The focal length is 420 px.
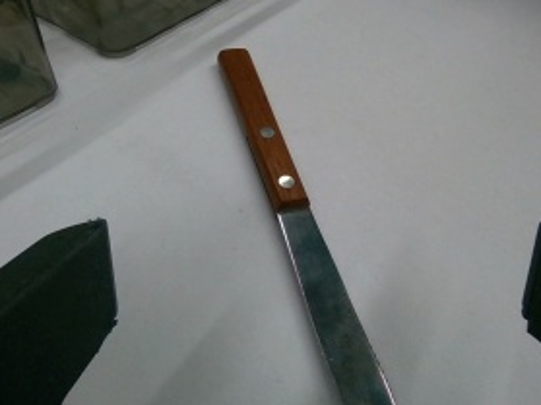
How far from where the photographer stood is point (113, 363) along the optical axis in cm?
11.9

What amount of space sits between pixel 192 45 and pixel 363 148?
0.347 feet

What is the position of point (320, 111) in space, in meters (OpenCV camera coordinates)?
(0.024, -0.043, 0.200)

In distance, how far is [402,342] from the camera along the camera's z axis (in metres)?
0.132

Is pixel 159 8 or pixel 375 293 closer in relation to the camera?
pixel 375 293

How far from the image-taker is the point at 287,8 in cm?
25.8

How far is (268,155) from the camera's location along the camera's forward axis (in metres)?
0.164

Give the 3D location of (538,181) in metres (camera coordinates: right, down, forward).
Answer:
(0.122, -0.010, 0.187)

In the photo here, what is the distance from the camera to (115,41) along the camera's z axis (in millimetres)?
200

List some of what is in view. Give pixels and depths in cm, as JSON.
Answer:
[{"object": "knife", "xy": [297, 227], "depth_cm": 15.0}]

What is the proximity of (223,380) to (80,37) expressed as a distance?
0.584ft

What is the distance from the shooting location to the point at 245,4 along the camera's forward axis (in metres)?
0.254

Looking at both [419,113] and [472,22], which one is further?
[472,22]

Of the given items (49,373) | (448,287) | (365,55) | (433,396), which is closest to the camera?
(49,373)

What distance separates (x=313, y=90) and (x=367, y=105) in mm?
28

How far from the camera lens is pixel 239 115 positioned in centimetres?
18.2

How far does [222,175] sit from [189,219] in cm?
2.5

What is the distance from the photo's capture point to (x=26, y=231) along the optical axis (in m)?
0.143
